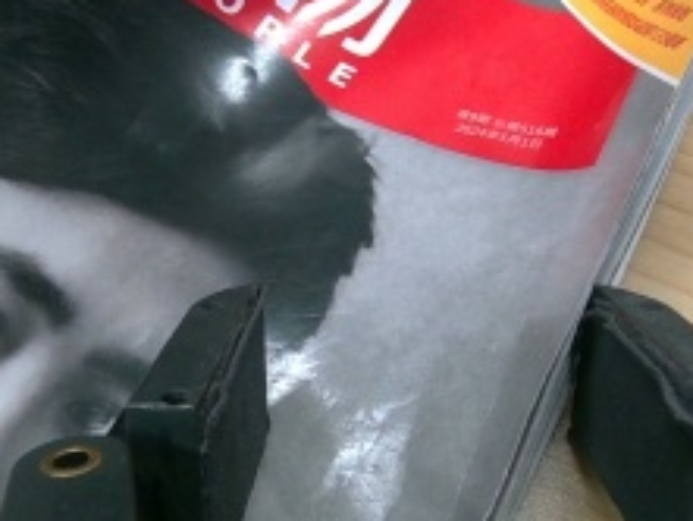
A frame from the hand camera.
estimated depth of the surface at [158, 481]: 0.067 m
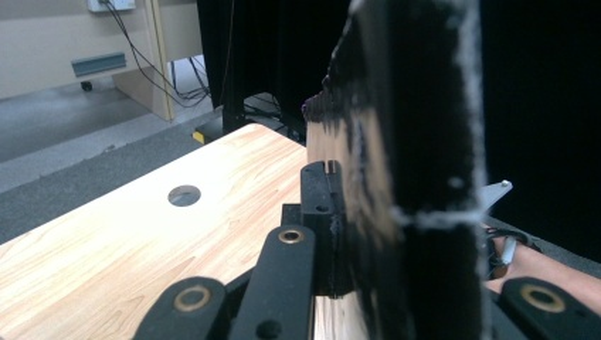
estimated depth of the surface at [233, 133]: 0.631 m
